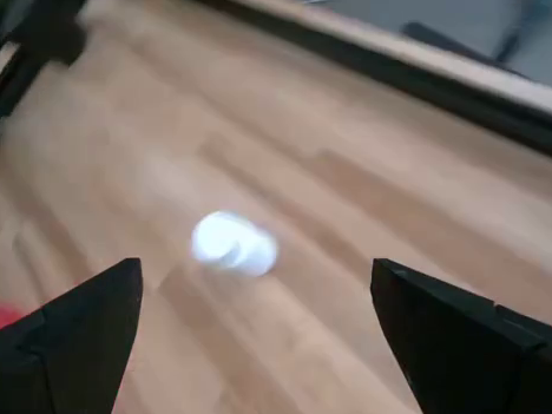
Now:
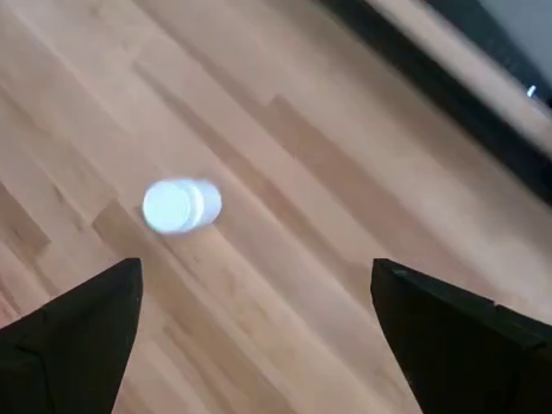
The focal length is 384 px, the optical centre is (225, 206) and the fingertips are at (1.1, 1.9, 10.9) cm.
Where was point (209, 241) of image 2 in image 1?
[266, 291]
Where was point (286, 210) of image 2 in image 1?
[343, 251]
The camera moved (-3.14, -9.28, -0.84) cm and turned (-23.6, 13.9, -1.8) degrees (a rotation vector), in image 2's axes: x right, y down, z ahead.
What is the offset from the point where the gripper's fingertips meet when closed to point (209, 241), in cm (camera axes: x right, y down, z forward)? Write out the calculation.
In image 1: (266, 291)
Lens distortion: small
With the camera's turn undone = (266, 291) rotated by (23.6, -13.9, 1.8) degrees = (171, 130)
Shift in y = 130 - 241 = -111 px
Pixels from centre = 130 - 206 = -76 px
Depth = (focal length · move down - pixels from centre · move ahead) / shift = (384 · (-9.28) - (-76) · (-0.84)) / (-111) = (-3563.52 - 63.84) / (-111) = -3627.36 / (-111) = 32.7 cm
Right of the camera = (x - centre x) · depth / focal length = (209 - 225) · 32.7 / 384 = -1.4 cm
Down from the camera = (y - centre y) · depth / focal length = (241 - 206) · 32.7 / 384 = 3.0 cm
From the fingertips = (right, down, depth) - fingertips = (-1.4, 3.0, 32.7) - (1.1, 1.9, 10.9) = (-2.5, 1.1, 21.8) cm
Between the fingers? no
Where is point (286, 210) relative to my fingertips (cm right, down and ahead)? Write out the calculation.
In image 1: (343, 251)
Lens distortion: small
With the camera's turn undone = (343, 251) rotated by (23.6, -13.9, 1.8) degrees = (249, 92)
Shift in y = 92 - 210 = -118 px
Pixels from centre = 92 - 206 = -114 px
Depth = (focal length · move down - pixels from centre · move ahead) / shift = (384 · (-9.28) - (-114) · (-0.84)) / (-118) = (-3563.52 - 95.76) / (-118) = -3659.28 / (-118) = 31.0 cm
Right of the camera = (x - centre x) · depth / focal length = (286 - 225) · 31.0 / 384 = 4.9 cm
Down from the camera = (y - centre y) · depth / focal length = (210 - 206) · 31.0 / 384 = 0.3 cm
From the fingertips = (right, down, depth) - fingertips = (4.9, 0.3, 31.0) - (1.1, 1.9, 10.9) = (3.8, -1.6, 20.1) cm
Between the fingers? no
